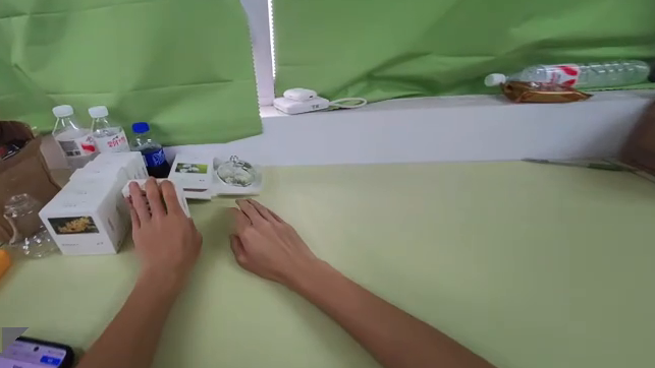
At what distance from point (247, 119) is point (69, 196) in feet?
1.116

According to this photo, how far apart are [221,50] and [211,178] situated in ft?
1.016

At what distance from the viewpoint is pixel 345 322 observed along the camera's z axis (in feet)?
1.194

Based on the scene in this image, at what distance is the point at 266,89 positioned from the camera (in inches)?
23.40

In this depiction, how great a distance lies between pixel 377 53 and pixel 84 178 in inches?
23.47

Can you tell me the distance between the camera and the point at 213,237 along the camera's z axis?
0.461 metres

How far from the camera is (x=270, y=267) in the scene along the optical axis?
0.402 m

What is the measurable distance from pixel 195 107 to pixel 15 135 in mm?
313

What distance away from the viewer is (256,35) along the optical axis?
503 millimetres

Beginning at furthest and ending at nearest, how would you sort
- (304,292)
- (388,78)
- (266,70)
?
(388,78) → (266,70) → (304,292)

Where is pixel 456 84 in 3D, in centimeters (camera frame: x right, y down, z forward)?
(24.5, -26.1, 69.3)

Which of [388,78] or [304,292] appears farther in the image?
[388,78]

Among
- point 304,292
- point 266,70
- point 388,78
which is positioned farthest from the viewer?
point 388,78

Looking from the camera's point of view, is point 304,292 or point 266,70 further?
point 266,70

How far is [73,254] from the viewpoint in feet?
1.342

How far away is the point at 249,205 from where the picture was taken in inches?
18.72

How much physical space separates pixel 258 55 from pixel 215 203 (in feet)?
1.191

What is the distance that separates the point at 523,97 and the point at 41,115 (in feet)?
3.105

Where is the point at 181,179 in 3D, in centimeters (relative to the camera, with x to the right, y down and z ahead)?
(-25.1, -0.1, 53.7)

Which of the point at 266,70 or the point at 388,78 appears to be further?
the point at 388,78

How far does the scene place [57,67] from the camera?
42.8 centimetres

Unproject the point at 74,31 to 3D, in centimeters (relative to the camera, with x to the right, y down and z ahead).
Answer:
(-41.1, -33.2, 38.7)

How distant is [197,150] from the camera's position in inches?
23.87
